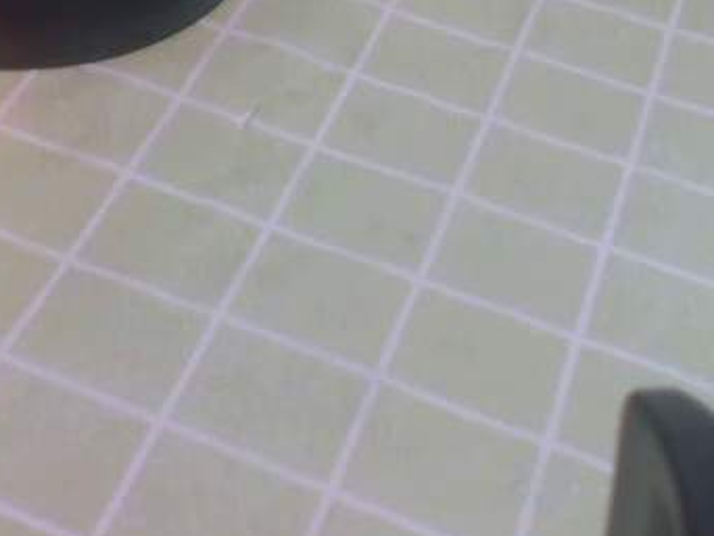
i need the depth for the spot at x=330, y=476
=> That's 33.6 centimeters.
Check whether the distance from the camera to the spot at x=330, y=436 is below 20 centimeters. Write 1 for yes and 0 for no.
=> 0
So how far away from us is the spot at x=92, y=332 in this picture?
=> 35.5 centimeters.
